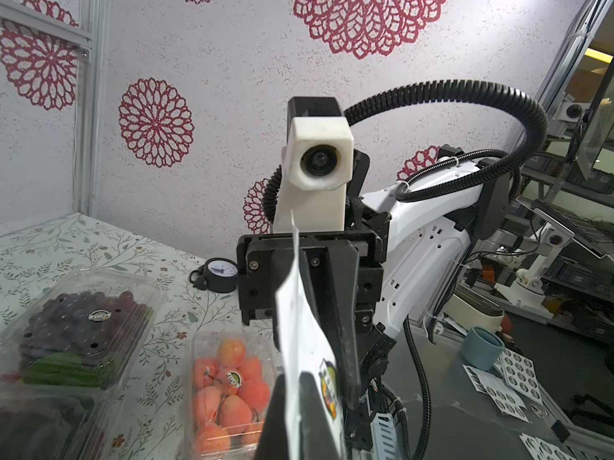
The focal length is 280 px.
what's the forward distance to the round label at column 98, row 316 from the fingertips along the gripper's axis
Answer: 232 millimeters
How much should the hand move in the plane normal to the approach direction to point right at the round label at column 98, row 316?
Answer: 278 millimeters left, 190 millimeters down
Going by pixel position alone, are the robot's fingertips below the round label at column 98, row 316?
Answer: yes
